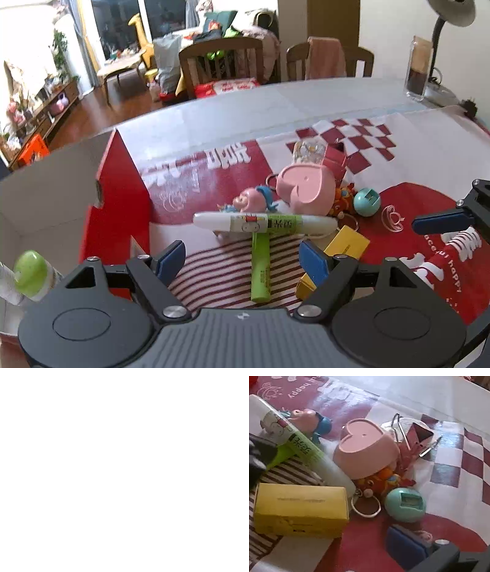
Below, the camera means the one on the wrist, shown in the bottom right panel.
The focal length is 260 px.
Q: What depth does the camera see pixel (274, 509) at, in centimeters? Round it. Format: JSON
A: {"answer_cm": 18}
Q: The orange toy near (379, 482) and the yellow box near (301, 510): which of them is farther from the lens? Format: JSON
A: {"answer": "orange toy"}
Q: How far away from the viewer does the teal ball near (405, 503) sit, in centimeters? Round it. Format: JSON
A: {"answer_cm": 22}
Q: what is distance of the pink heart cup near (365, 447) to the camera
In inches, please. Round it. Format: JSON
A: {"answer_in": 9}
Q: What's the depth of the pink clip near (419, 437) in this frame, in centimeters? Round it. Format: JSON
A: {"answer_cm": 24}
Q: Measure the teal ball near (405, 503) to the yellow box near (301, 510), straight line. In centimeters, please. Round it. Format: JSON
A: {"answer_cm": 9}
